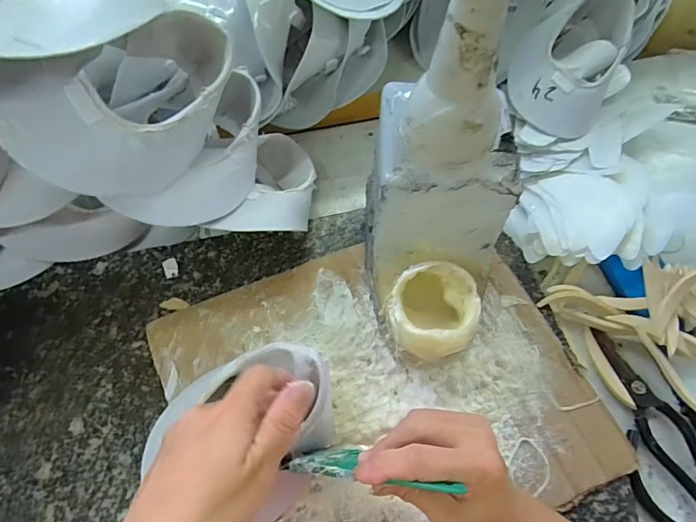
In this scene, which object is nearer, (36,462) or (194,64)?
(36,462)

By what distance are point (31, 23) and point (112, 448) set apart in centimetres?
28.3

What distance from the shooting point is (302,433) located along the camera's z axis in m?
0.288

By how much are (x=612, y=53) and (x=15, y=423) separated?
25.91 inches

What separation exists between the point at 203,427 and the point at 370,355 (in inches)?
6.73

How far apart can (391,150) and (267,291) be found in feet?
0.538

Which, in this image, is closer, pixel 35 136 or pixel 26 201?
pixel 35 136

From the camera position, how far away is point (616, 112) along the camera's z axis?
20.40 inches

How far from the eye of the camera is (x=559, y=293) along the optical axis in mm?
396

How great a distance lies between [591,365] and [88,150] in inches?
17.33

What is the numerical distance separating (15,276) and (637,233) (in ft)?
1.897

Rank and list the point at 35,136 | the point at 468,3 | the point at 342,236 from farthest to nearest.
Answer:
1. the point at 342,236
2. the point at 35,136
3. the point at 468,3

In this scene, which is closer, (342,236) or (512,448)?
(512,448)

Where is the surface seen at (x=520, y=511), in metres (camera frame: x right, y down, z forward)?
(0.104, 0.151, 0.246)

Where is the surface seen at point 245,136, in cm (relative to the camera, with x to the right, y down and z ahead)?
(-8.6, -10.4, 38.5)

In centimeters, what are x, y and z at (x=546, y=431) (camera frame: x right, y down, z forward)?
(16.0, 13.9, 33.5)

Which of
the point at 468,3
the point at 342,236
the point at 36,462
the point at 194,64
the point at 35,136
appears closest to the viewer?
the point at 468,3

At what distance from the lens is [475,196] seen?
310mm

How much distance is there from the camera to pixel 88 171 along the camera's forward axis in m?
0.304

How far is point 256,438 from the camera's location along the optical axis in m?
0.217

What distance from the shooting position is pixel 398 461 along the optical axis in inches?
9.02

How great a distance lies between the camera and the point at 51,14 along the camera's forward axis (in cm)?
26.8

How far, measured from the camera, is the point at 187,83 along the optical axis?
0.392 m
